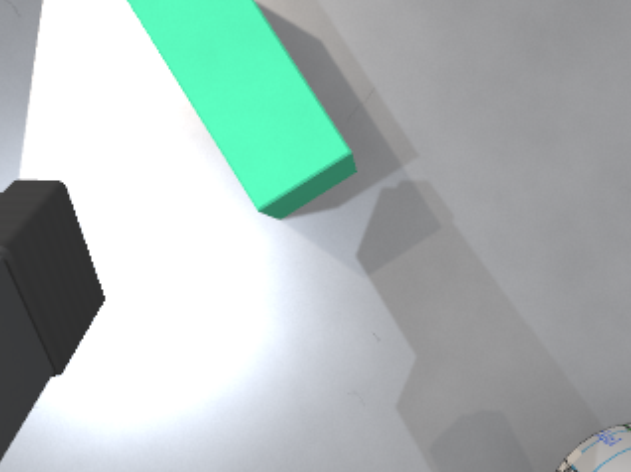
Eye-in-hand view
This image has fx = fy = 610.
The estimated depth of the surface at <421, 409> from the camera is 8.1 inches.
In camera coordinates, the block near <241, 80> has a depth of 6.9 inches.
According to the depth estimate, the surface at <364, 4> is 8.4 inches from the camera.
